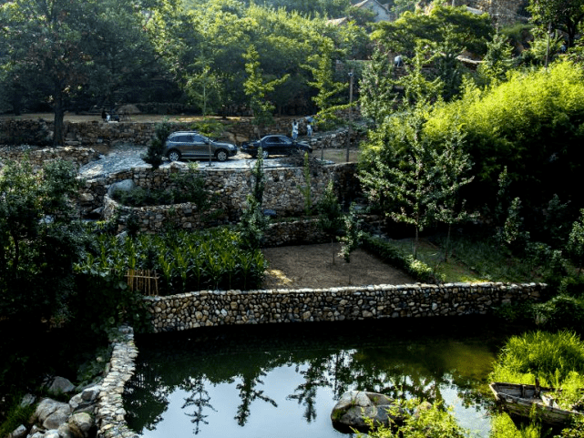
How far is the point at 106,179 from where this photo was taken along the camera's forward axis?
24622 mm

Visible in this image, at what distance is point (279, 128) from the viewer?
115 ft

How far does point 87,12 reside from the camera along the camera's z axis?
98.4 ft

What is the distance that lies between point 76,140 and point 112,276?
16.4 m

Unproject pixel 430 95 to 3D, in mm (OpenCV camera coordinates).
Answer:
(6915, -6259, 31644)

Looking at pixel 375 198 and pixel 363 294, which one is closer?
pixel 363 294

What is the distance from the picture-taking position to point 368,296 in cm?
1992

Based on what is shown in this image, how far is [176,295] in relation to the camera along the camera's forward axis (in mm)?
18261

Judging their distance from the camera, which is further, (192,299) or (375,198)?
(375,198)

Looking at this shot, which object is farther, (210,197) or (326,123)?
(326,123)

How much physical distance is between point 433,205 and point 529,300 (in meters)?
4.43

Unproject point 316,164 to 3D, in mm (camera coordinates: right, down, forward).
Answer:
(1074, -2476, 27763)

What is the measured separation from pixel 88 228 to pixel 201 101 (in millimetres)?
19699

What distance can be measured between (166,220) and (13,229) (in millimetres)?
8894

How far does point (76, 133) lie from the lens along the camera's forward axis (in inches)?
1246

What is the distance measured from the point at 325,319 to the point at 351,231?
11.4 feet

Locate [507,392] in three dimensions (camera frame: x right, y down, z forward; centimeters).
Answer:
(495, 403, 1467)

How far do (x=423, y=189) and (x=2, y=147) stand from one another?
20.7 meters

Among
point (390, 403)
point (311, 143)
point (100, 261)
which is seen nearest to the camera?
point (390, 403)

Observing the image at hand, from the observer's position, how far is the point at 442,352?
1842 cm

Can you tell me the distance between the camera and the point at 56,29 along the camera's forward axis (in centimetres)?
2887

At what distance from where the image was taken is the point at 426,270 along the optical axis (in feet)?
69.1

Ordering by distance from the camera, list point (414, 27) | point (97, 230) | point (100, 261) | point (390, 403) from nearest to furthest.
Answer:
point (390, 403) → point (100, 261) → point (97, 230) → point (414, 27)
